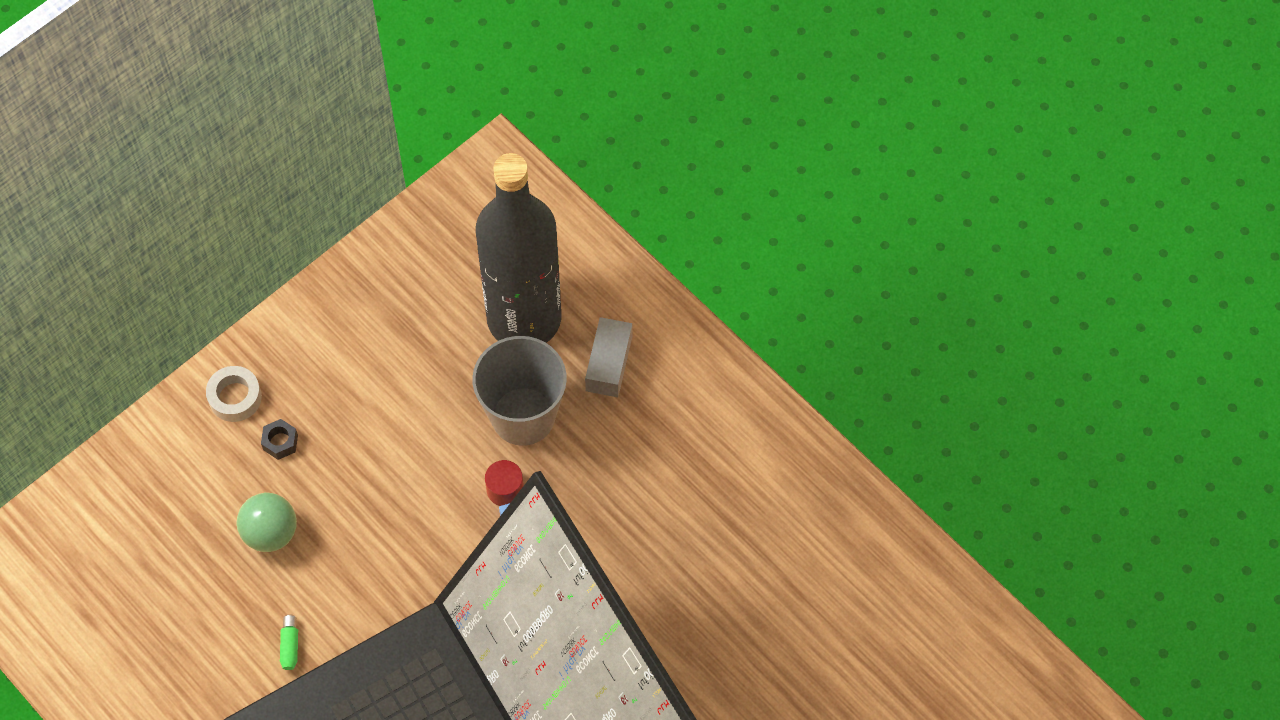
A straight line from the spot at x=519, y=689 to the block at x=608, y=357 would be 1 foot long.
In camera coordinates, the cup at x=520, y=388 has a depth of 7 feet.
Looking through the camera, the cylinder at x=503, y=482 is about 7 feet away.
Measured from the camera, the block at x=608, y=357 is 7 feet away.
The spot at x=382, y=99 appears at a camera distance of 9 feet.
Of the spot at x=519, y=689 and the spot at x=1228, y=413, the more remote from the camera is the spot at x=1228, y=413.
